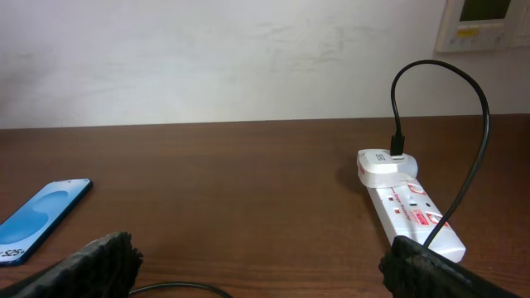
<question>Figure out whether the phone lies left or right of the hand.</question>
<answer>left</answer>
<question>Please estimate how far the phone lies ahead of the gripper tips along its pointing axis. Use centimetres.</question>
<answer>about 19.4 centimetres</answer>
